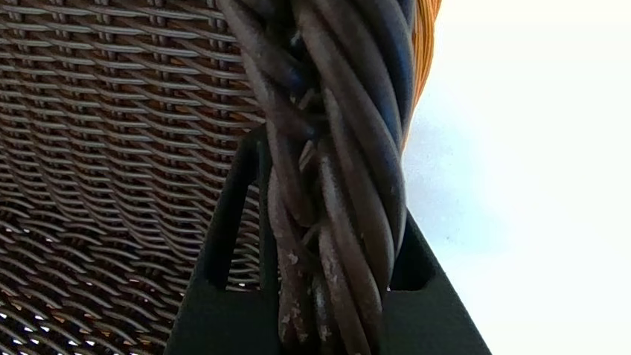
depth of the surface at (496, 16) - 242 mm
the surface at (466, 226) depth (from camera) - 275 mm
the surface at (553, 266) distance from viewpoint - 273 mm
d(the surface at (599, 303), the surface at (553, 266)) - 30 mm
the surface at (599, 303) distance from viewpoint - 274 mm
